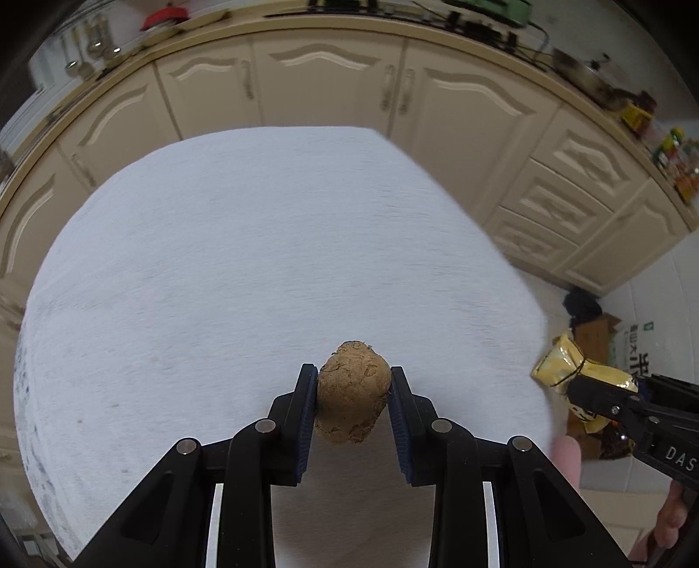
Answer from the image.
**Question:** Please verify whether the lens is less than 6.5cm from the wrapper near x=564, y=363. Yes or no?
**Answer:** No.

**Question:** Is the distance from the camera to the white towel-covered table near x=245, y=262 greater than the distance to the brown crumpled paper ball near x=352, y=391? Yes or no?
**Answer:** Yes.

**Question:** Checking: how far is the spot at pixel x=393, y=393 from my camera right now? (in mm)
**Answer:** The range from the camera to the spot at pixel x=393, y=393 is 96mm.

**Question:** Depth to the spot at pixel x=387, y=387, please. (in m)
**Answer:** Looking through the camera, the spot at pixel x=387, y=387 is about 0.10m away.

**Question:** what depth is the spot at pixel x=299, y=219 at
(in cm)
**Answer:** The depth of the spot at pixel x=299, y=219 is 17cm.

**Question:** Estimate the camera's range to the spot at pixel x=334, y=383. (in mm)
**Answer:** The spot at pixel x=334, y=383 sits 98mm from the camera.

